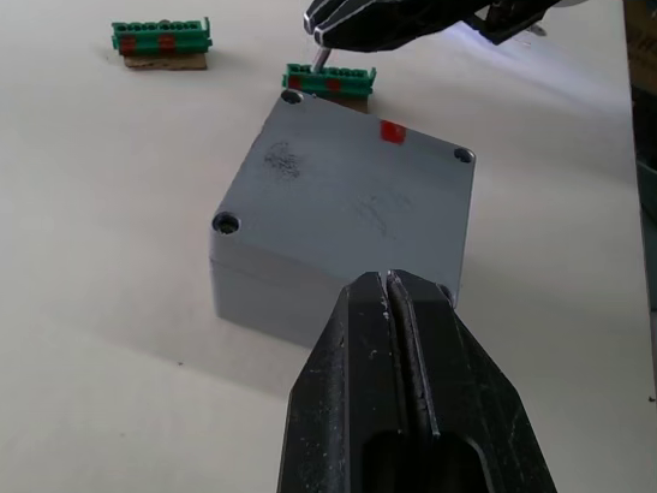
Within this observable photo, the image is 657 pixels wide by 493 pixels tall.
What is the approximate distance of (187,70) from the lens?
0.26 m

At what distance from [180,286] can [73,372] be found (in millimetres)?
47

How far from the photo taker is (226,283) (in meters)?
0.16

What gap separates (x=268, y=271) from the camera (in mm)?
147

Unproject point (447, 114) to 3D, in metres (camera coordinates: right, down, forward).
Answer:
(0.069, -0.076, 0.275)

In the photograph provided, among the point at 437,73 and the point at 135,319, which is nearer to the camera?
the point at 135,319

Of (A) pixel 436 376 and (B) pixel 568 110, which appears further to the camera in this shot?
(B) pixel 568 110

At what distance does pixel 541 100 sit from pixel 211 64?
0.20m

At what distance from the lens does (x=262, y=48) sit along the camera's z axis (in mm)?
278

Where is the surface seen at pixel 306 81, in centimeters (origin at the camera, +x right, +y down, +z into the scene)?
(-1.1, -8.6, 25.0)

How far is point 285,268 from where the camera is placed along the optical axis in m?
0.14

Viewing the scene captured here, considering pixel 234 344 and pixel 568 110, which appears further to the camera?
pixel 568 110

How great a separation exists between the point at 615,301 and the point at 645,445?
0.217 ft

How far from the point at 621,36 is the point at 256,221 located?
14.75 inches

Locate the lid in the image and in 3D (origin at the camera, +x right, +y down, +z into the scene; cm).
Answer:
(346, 191), at (0.6, -1.8, 15.5)

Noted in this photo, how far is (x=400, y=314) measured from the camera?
0.251 feet

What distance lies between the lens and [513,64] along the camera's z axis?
0.32 metres

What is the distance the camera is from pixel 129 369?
168 mm
